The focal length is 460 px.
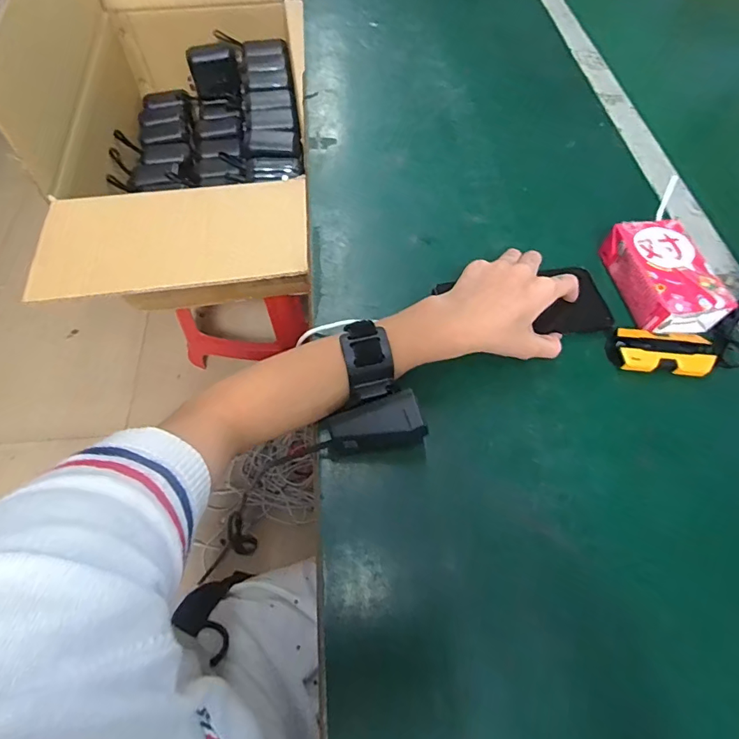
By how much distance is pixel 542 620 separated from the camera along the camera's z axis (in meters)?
0.32

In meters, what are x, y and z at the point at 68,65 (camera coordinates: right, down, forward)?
(-0.445, -0.450, 0.627)

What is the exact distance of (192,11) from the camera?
82.7 centimetres

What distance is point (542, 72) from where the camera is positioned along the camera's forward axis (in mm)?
630

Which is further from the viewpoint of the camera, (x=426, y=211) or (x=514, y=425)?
(x=426, y=211)

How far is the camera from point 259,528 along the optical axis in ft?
3.45

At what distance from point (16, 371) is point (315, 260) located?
124.8cm

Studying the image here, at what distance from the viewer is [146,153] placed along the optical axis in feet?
2.78

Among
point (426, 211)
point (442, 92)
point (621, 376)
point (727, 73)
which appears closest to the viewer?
point (621, 376)

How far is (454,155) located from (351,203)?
143mm

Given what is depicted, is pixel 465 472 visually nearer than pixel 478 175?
Yes

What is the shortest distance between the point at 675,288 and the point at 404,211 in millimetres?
266

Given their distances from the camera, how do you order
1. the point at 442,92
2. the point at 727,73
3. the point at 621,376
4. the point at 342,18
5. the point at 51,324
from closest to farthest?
the point at 621,376, the point at 442,92, the point at 342,18, the point at 727,73, the point at 51,324

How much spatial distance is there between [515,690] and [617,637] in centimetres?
7.6

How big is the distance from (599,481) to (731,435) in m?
0.12

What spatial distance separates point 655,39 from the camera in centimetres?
101.0

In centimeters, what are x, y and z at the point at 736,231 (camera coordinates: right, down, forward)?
(60.9, -23.4, 75.5)

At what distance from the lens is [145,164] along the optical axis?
844mm

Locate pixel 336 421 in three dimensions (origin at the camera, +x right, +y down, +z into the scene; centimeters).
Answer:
(-2.5, 3.7, 34.6)

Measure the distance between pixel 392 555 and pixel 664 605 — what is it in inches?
7.15

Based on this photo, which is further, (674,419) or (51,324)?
(51,324)

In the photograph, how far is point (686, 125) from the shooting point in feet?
3.10

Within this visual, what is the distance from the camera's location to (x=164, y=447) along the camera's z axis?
274 millimetres
